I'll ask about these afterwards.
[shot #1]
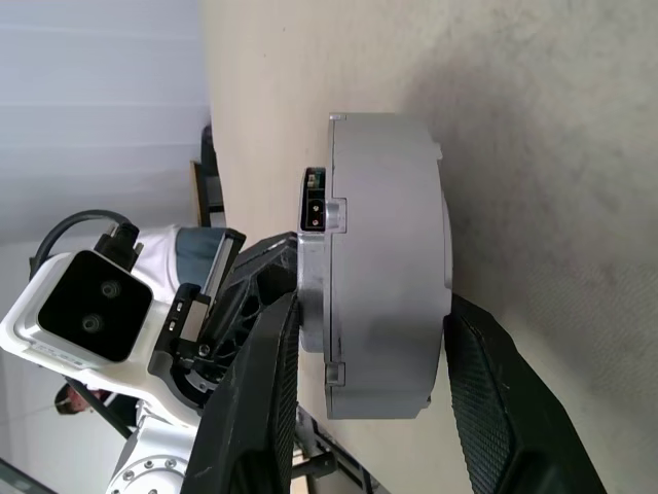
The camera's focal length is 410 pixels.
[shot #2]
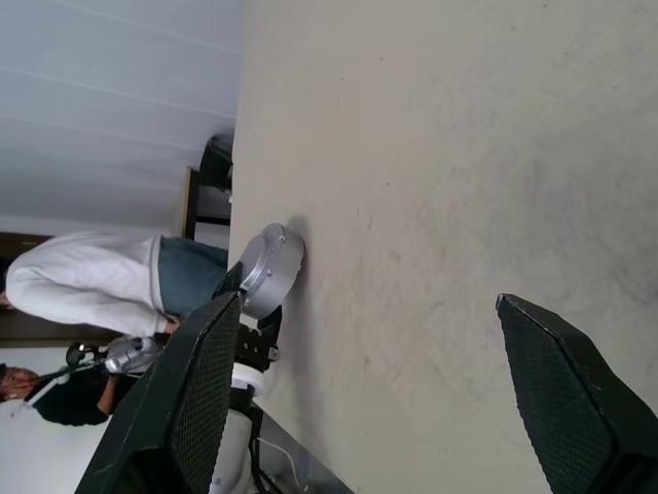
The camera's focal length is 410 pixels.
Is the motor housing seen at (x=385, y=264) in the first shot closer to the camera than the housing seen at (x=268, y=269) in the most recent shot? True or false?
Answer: True.
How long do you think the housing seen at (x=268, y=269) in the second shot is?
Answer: 8.6 centimeters.
